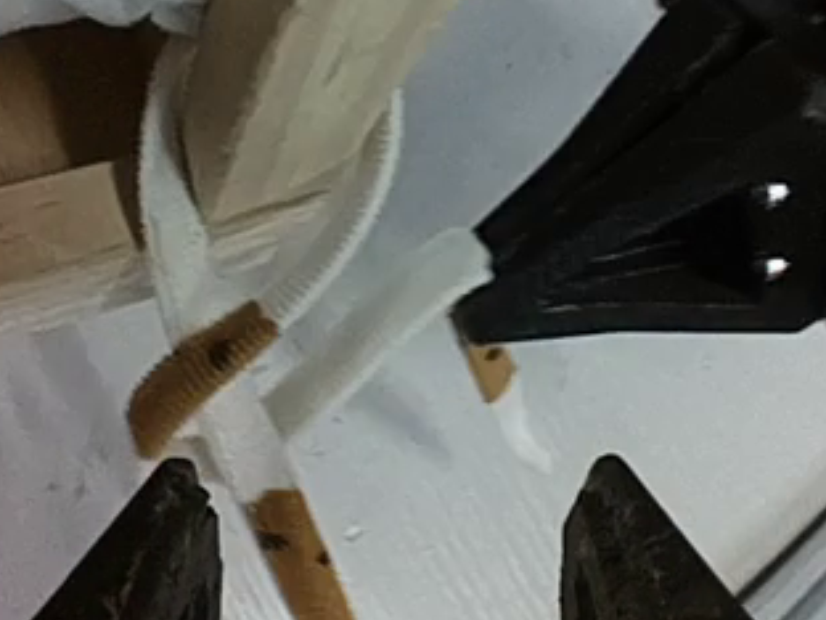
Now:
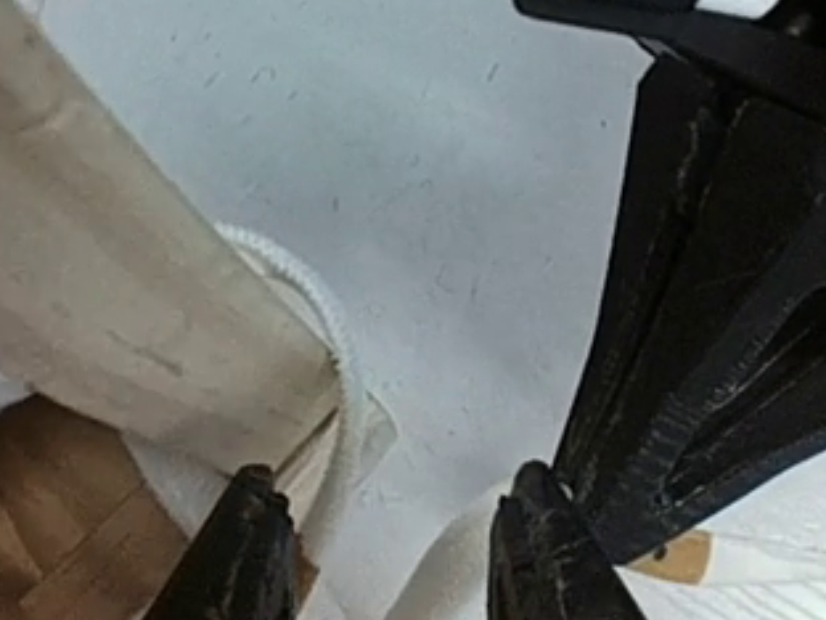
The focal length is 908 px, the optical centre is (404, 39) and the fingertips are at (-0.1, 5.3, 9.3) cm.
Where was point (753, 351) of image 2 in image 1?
[676, 212]
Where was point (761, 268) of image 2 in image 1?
[733, 140]
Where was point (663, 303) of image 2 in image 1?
[643, 141]
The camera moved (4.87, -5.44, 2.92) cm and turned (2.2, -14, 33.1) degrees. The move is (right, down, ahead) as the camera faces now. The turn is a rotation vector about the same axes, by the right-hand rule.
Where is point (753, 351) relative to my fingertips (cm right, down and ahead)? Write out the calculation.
In image 1: (676, 212)
Lens distortion: too large to triangulate
Depth: about 11.1 cm
Right of the camera: about 4.7 cm
Down from the camera: about 4.2 cm
From the fingertips = (right, down, depth) - fingertips = (4.7, 4.2, 11.1) - (-0.1, 5.3, 9.3) = (4.8, -1.1, 1.8) cm
Between the fingers? no
